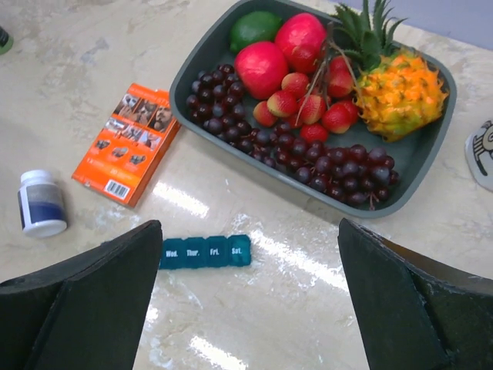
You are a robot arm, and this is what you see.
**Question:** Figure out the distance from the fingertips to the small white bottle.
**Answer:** Roughly 36.7 centimetres.

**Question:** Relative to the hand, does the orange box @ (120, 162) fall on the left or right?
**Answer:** Left.

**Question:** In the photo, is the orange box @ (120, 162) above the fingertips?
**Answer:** Yes.

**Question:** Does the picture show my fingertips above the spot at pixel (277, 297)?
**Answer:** Yes.

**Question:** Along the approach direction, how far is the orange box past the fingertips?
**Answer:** Roughly 22.6 centimetres.

